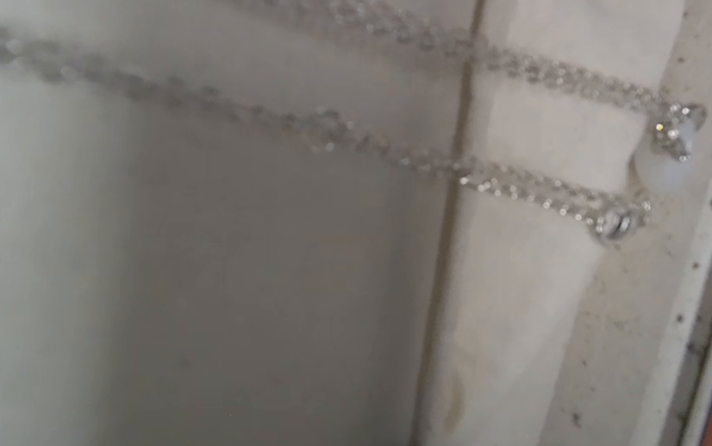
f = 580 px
The camera is separated from point <468, 387> by 9.4 cm.
Going straight from point <1, 10> to point <281, 3> covers 2.6 cm.
Taking depth into account, point <26, 47> and point <468, 387> are 7.4 cm apart.
The distance between the lens and point <76, 59> is 5.5 cm.
